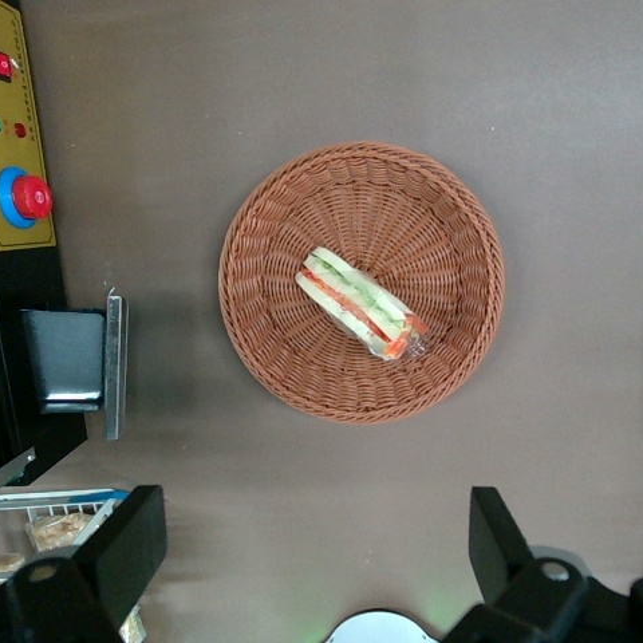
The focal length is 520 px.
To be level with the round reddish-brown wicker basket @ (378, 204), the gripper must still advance 41.4 centimeters.
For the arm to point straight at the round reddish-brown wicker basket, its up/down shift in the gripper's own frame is 11.8 centimeters up.
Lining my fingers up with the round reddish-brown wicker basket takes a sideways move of 3.4 centimeters right.
